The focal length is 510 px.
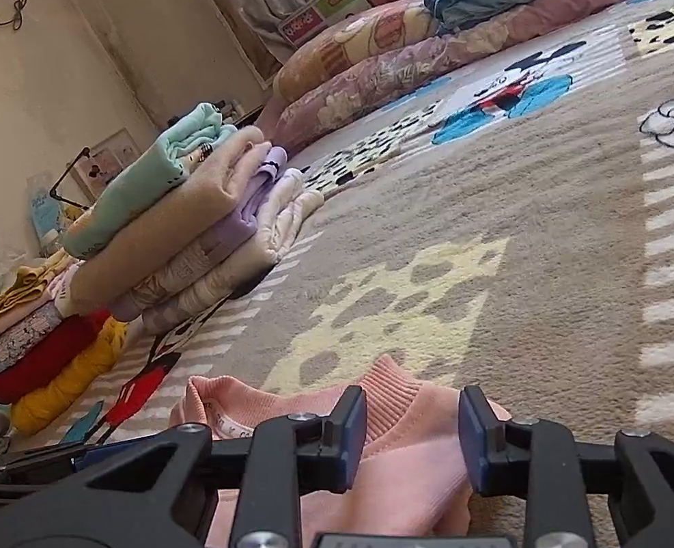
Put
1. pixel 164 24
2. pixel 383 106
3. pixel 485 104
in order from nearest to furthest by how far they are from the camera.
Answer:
pixel 485 104 < pixel 383 106 < pixel 164 24

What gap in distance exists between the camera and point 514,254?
0.26 metres

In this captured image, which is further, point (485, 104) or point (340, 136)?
point (340, 136)

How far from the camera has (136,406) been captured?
16.14 inches

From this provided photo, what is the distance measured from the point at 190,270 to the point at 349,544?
0.50 m

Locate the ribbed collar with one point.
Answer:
[392, 385]

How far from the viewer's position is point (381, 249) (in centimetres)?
38.2

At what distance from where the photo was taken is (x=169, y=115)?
2.35m

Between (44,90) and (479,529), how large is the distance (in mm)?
2519

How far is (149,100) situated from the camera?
2.35 meters

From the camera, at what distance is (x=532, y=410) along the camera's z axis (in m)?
0.16

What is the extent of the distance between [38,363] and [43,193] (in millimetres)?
1573

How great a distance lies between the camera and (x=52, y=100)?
6.593 ft

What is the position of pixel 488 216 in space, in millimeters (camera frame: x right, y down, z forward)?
(97, -37, 316)

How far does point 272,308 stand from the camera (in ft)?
1.34

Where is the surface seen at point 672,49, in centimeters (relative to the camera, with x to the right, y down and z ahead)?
(32.5, -22.9, 39.0)

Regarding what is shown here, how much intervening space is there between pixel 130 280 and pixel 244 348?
23.3cm

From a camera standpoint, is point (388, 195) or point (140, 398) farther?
point (388, 195)
